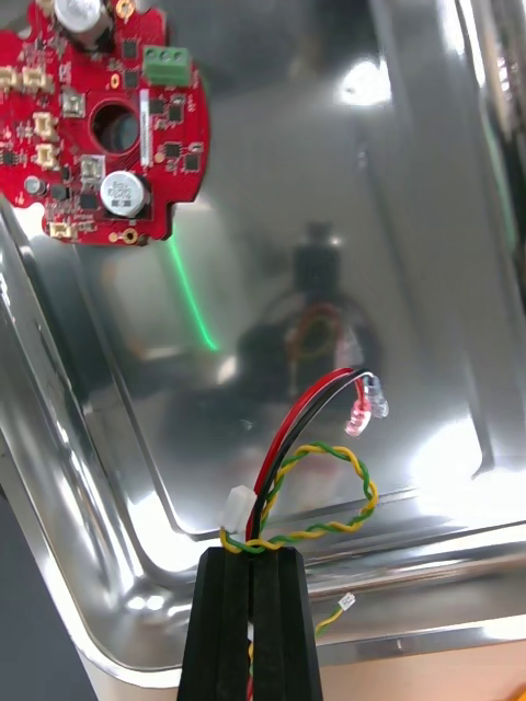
(1) I want to know how far the spot at pixel column 398, row 482 is from the camera. (in millimeters)
Solution: Approximately 195mm
(2) From where the camera is, is the circuit board at pixel column 103, row 121 the more distant one compared to the spot at pixel column 483, row 667?
Solution: No
(3) Order the spot at pixel column 151, row 691 and the metal tray at pixel column 460, row 273 by distance to the camera: which is closest?
Solution: The metal tray at pixel column 460, row 273
(4) Guess how far the spot at pixel column 453, row 558 is from the lens. (in millimeters)
Solution: Approximately 196mm
(5) For this image, determine the depth of the spot at pixel column 164, row 274. (in millimeters)
Solution: Approximately 188mm
